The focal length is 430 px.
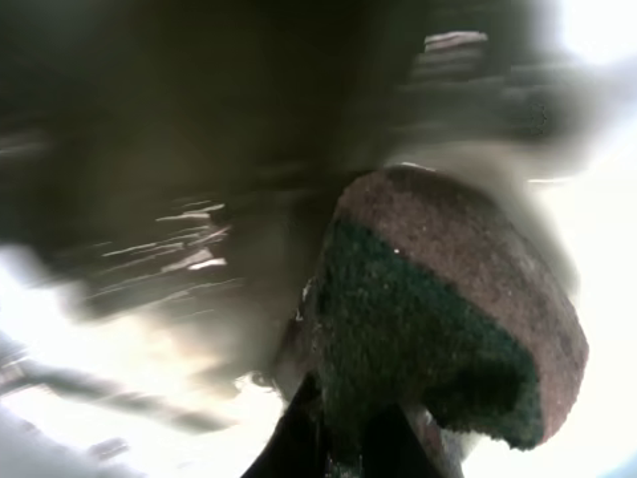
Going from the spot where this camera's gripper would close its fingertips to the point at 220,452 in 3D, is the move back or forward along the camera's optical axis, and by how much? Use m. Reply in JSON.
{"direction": "forward", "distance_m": 0.019}

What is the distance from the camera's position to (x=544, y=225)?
0.250ft

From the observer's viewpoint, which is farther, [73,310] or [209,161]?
[73,310]

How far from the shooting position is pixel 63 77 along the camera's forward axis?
0.228 feet

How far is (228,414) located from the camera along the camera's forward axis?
0.343 ft

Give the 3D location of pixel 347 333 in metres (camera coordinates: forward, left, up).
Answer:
(0.071, -0.005, -0.016)

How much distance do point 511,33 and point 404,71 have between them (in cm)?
1.7

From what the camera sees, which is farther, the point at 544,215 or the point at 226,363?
the point at 226,363

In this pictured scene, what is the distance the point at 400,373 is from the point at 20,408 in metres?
0.09

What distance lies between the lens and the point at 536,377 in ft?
0.24

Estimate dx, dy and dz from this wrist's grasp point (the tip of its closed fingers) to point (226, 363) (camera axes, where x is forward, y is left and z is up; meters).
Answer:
(0.001, 0.025, 0.007)

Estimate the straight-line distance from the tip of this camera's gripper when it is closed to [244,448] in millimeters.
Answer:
35

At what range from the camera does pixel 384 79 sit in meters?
0.06

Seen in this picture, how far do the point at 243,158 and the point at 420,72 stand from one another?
31mm

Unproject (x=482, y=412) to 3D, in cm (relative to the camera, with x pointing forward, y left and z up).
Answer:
(7.7, -3.0, -3.2)

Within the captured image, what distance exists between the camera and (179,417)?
10.7cm

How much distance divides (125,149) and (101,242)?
0.066ft

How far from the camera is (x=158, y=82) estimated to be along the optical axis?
6.9 cm

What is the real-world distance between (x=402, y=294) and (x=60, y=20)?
67 millimetres

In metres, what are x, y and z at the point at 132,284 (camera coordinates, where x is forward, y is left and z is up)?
(0.088, 0.037, -0.009)

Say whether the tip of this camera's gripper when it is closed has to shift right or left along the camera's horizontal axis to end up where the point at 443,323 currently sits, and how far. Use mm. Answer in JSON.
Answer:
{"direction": "right", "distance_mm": 17}

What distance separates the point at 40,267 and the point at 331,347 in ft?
0.20

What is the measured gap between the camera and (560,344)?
0.08 meters

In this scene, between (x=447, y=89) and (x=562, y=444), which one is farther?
(x=562, y=444)

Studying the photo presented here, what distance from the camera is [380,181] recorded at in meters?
0.07

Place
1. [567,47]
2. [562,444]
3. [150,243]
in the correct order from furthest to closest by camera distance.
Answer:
[562,444] > [150,243] > [567,47]

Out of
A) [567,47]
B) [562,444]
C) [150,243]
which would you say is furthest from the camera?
[562,444]
